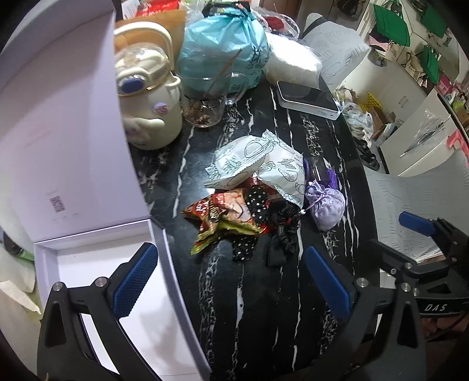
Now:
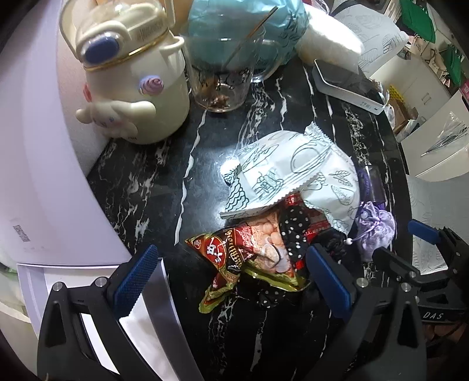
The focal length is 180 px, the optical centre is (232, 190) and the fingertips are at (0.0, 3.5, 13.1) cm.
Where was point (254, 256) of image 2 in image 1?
[226, 211]
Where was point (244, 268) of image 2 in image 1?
[221, 223]
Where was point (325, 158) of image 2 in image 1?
[267, 148]
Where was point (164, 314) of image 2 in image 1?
[165, 273]
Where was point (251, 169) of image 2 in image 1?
[221, 157]
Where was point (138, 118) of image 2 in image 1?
[153, 129]
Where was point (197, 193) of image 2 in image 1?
[189, 182]
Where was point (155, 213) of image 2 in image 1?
[159, 197]
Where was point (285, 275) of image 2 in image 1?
[248, 223]
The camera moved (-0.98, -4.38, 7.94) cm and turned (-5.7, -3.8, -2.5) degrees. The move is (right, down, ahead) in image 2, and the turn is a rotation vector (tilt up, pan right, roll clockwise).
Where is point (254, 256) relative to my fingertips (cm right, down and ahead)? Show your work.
Match in image 1: (226, 211)
Lens distortion: small
With the camera's turn undone = (226, 211) rotated by (5.7, 3.8, 2.5) degrees = (237, 193)
Disparity in y = 193 - 256 = -63 px
Pixels from centre = 193 - 190 = 3 px
Depth = (focal length × move down - pixels from centre × move ahead) / disparity = (180 × (-4.38) - 3 × 7.94) / (-63) = (-788.4 - 23.82) / (-63) = -812.22 / (-63) = 12.9 cm
Right of the camera ≈ 1.7 cm
Down from the camera ≈ 5.1 cm
From the fingertips = (right, down, depth) - fingertips = (1.7, 5.1, 12.9) - (0.0, 3.5, 13.1) = (1.7, 1.6, -0.2) cm
Is that point where the fingertips would close? maybe
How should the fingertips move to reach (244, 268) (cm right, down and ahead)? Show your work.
Match in image 1: (221, 223)
Lens distortion: too large to triangulate
Depth by eye ≈ 13.2 cm
Right of the camera ≈ 0.9 cm
Down from the camera ≈ 6.2 cm
From the fingertips = (right, down, depth) - fingertips = (0.9, 6.2, 13.2) - (0.0, 3.5, 13.1) = (0.9, 2.7, 0.1) cm
Is that point where the fingertips would close? no
